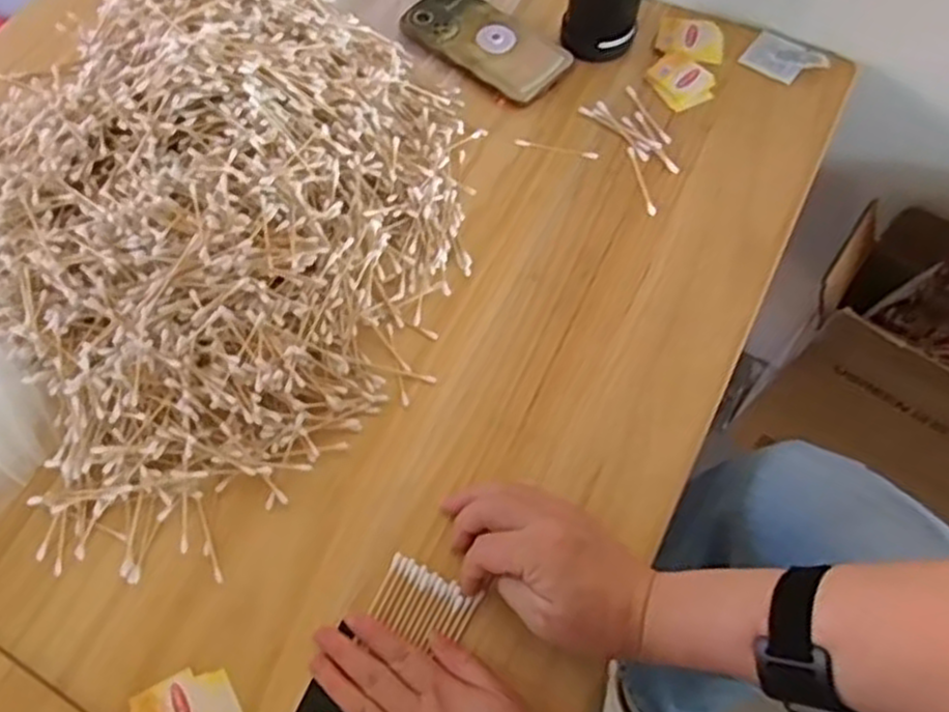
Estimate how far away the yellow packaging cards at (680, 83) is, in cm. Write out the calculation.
Edges: (660, 57), (702, 104)
Actual size ≈ 5.8 cm
Size in pixels = √((702 - 660)² + (104 - 57)²) = 63 px
Focal length ≈ 780 px
Distance = focal length × actual size / size in pixels = 780 × 5.8 / 63 = 71.8 cm
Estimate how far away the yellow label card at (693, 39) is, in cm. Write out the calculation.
Edges: (657, 30), (724, 47)
Actual size ≈ 6.5 cm
Size in pixels = √((724 - 657)² + (47 - 30)²) = 69 px
Distance = focal length × actual size / size in pixels = 780 × 6.5 / 69 = 73.5 cm
